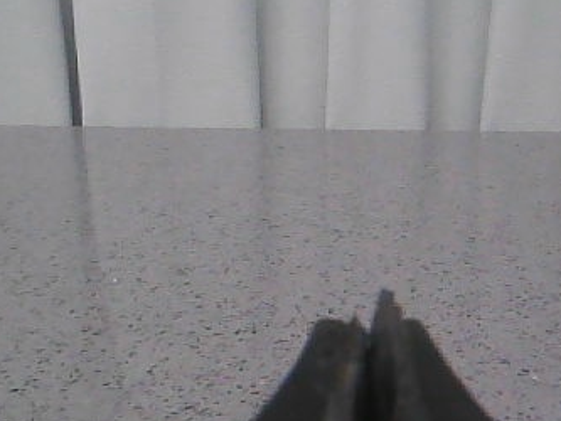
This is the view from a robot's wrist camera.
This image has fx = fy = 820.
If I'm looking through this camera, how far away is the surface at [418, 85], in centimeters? about 70.1 cm
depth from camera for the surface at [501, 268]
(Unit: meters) about 0.422 m
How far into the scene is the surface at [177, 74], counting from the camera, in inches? about 28.2 in
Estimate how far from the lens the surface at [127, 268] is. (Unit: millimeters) about 439 mm
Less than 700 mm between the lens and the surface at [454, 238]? yes
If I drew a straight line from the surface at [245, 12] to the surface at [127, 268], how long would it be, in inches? about 12.8 in
